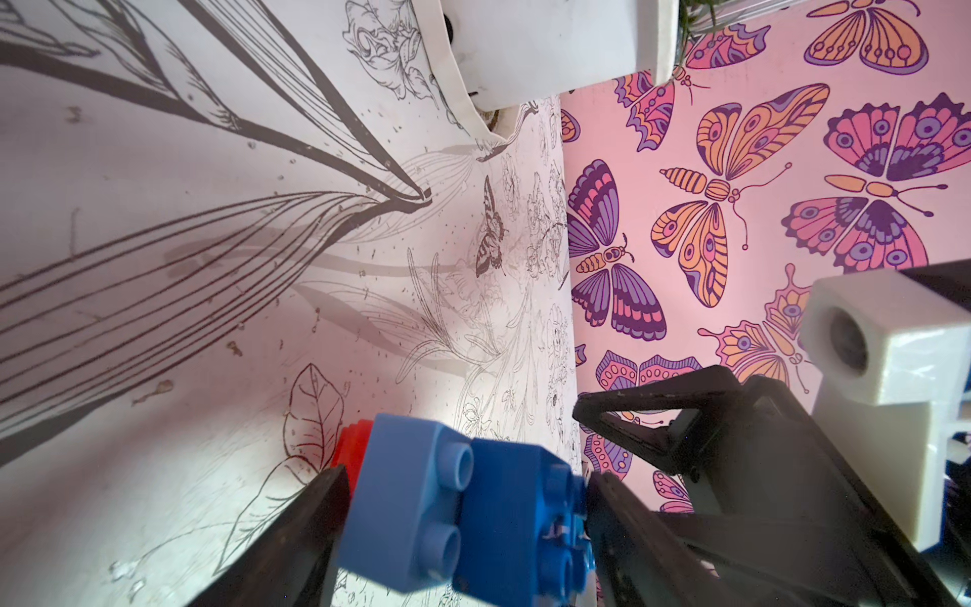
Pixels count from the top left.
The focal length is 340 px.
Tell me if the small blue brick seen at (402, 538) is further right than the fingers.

No.

